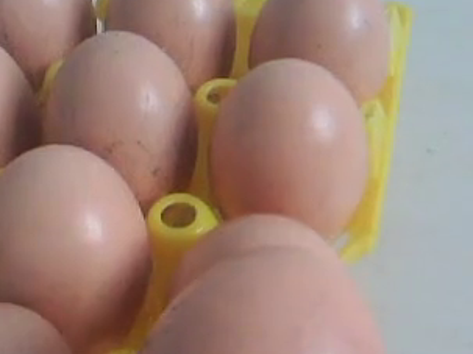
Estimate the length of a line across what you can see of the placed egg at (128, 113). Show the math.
Real span ~ 4.1 cm
Edge pixels: (62, 67), (194, 158)
Span in the image = sqrt((194 - 62)**2 + (158 - 67)**2) = 160 px
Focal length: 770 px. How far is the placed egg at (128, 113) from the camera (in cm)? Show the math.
Distance = focal length * real span / span in the image = 770 * 4.1 / 160 = 19.7 cm
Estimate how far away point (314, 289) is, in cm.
11.2
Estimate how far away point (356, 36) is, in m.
0.216
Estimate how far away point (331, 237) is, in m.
0.201
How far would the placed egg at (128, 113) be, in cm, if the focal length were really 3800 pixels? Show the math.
Distance = focal length * real span / span in the image = 3800 * 4.1 / 160 = 97.4 cm
